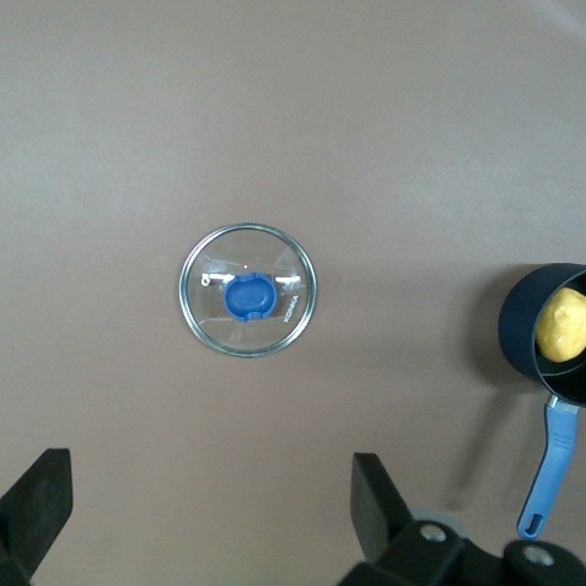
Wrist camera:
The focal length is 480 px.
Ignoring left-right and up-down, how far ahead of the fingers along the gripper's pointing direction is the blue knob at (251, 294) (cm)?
40.4
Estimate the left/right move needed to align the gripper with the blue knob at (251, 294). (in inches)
0.8 to the right
